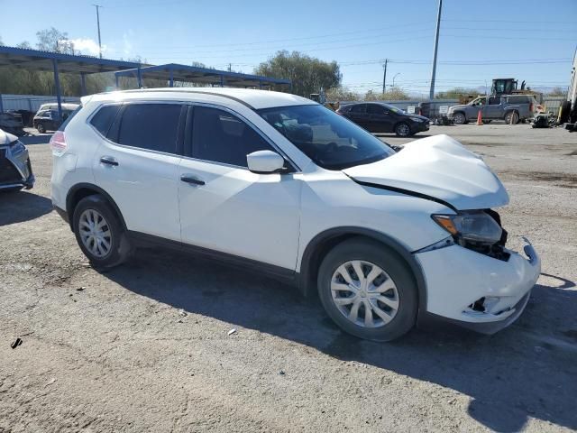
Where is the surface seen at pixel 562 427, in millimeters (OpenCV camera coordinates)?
(1488, 1145, 2379)

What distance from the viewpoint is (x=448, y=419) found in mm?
2451

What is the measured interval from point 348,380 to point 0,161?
7072 millimetres

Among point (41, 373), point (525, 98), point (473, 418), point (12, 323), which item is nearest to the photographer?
point (473, 418)

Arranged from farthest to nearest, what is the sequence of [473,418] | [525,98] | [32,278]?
[525,98] > [32,278] > [473,418]

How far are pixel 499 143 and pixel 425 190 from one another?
52.6 ft

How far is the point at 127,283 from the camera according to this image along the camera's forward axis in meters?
4.33

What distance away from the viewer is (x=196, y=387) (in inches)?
109

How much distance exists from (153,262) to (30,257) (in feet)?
4.79

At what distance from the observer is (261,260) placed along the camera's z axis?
352 cm

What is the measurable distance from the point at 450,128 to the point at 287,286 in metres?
27.4

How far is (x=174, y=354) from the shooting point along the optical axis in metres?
3.12

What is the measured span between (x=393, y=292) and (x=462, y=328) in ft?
1.65

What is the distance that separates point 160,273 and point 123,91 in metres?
1.96

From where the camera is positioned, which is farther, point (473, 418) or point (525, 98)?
point (525, 98)

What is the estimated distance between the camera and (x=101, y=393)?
8.87 feet

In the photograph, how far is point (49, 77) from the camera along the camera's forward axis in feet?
181

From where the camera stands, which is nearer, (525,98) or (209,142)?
(209,142)

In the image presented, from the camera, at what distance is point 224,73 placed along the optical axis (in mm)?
35281

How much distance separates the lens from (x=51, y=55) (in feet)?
83.7

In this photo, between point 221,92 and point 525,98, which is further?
point 525,98

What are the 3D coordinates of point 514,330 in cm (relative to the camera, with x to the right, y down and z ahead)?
(173, 87, 336)

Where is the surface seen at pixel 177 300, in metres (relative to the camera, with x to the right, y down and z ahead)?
(-1.00, 0.76, 3.95)
